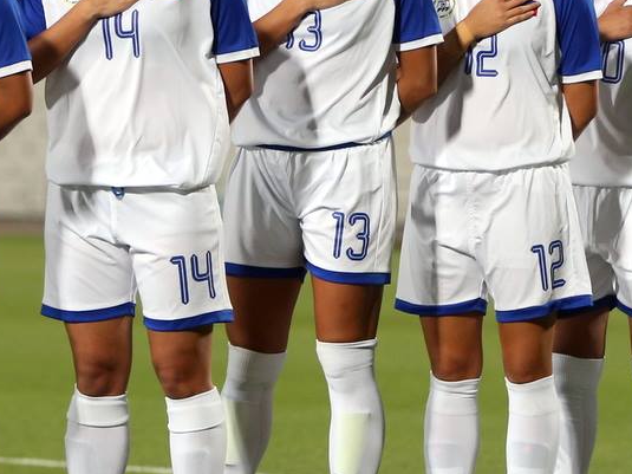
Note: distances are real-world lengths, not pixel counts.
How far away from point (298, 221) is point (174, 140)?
73cm

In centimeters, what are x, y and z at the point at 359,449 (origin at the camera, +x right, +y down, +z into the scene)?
(12, 57, 1104)

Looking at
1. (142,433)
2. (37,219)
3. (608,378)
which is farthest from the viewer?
(37,219)

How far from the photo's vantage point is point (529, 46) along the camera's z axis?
1105 cm

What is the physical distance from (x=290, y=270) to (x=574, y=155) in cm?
101

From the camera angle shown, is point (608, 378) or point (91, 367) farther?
point (608, 378)

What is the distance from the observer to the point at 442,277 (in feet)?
36.5

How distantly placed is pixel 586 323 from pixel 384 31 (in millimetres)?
1301

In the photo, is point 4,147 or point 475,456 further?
point 4,147

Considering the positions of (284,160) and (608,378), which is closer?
(284,160)

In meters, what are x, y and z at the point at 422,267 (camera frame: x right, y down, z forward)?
(0.29, 0.08, 11.18)

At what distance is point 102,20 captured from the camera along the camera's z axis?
10.6m

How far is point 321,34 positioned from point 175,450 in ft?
3.96

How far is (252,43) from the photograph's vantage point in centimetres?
1063

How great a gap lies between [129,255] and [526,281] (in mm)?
1103

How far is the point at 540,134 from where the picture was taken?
1102 cm

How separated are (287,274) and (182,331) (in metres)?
0.77

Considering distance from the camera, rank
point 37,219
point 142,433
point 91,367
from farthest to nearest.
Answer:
1. point 37,219
2. point 142,433
3. point 91,367

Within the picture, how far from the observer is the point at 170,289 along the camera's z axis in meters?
10.5

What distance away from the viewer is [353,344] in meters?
11.0

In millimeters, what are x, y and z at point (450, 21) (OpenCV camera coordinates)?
(373, -596, 11332)

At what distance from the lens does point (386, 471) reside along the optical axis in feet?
52.8

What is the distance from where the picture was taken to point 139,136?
10.5m
